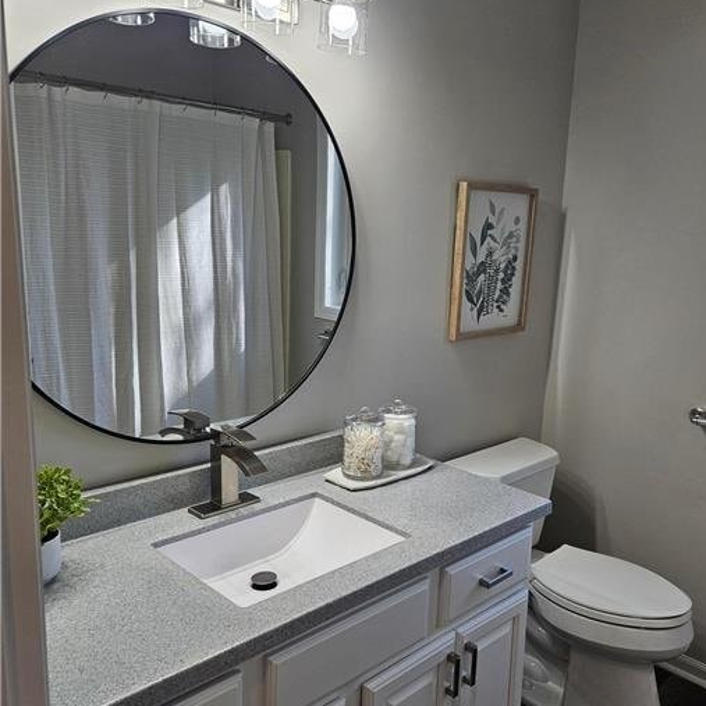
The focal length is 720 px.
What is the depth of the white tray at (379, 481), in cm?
183.0
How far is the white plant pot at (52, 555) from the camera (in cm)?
124.7
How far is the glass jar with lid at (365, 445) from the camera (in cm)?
182.6
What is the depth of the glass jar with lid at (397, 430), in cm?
194.0
